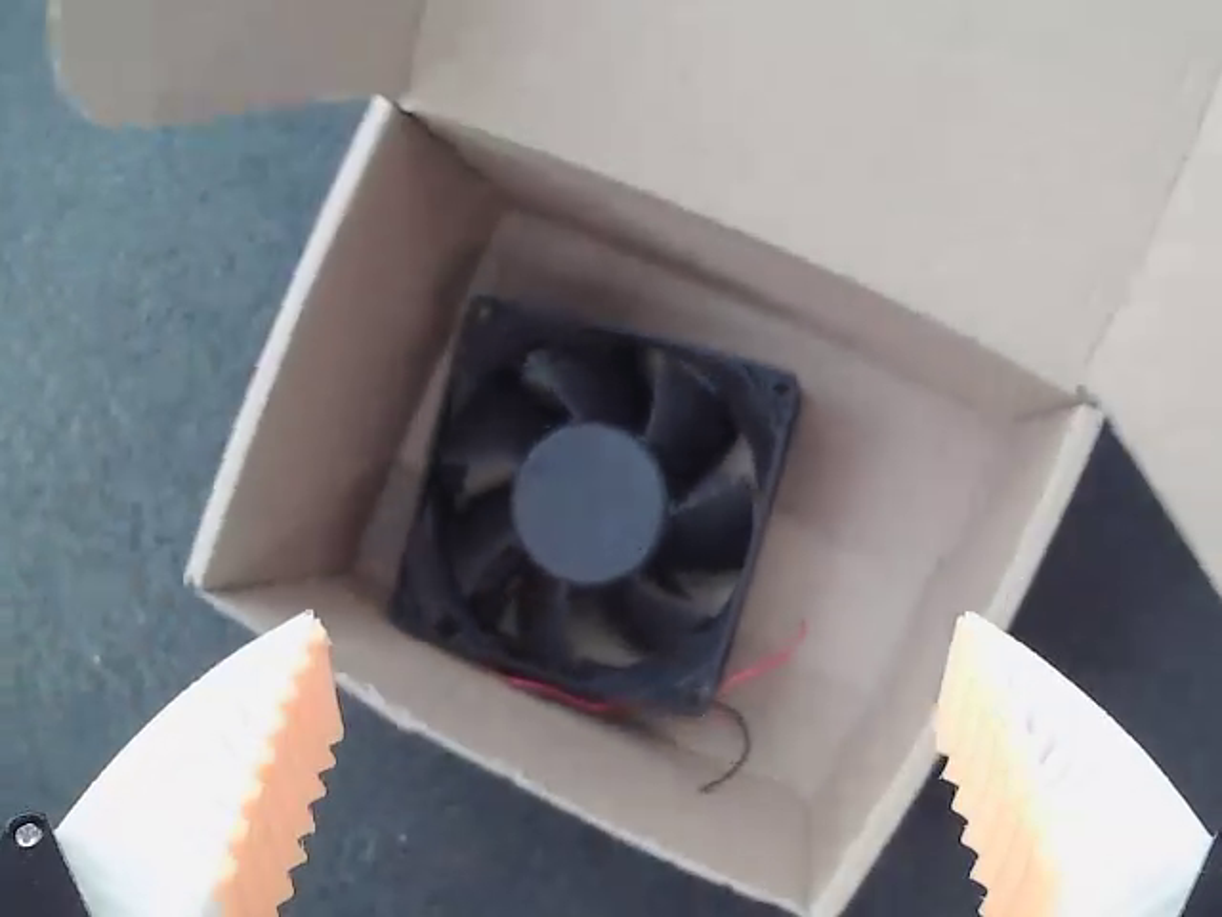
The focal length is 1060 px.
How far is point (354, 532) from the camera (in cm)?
30.7
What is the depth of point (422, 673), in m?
0.267
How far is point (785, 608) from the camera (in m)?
0.298
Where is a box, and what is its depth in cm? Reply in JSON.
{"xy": [948, 209], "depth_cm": 19.2}
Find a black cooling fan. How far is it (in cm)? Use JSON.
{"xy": [604, 463], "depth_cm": 27.9}
